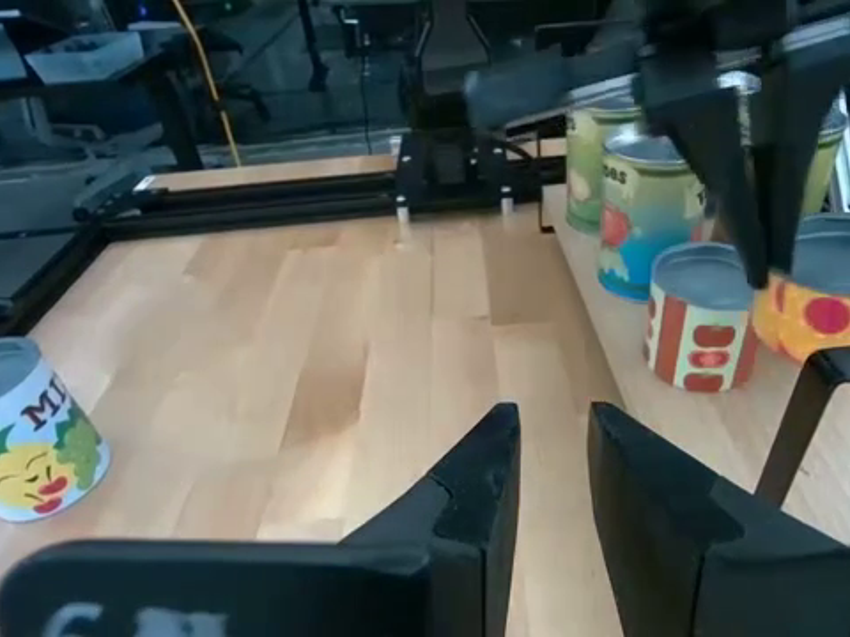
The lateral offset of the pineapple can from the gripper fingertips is 262 millimetres to the left.
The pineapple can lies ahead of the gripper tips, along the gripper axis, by 157 millimetres.
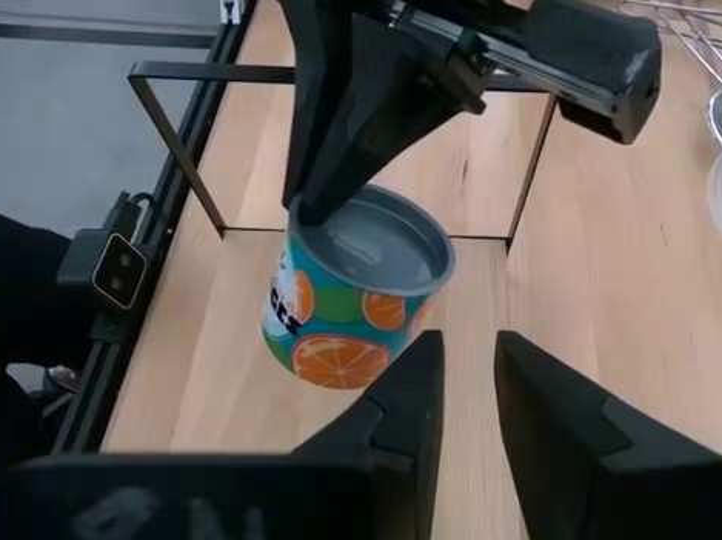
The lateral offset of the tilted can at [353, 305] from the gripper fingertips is 35 millimetres to the left.
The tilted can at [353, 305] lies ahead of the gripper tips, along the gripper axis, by 58 millimetres.
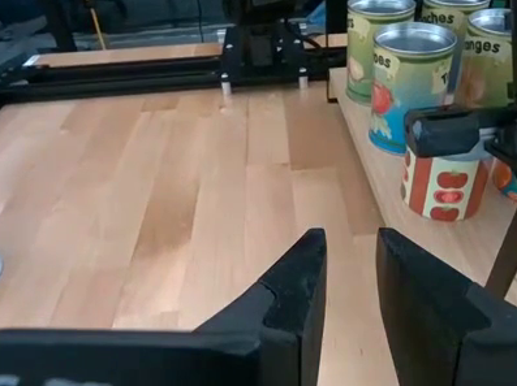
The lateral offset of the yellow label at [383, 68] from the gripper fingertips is 49 millimetres to the right.
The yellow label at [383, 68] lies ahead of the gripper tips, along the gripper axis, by 255 millimetres.
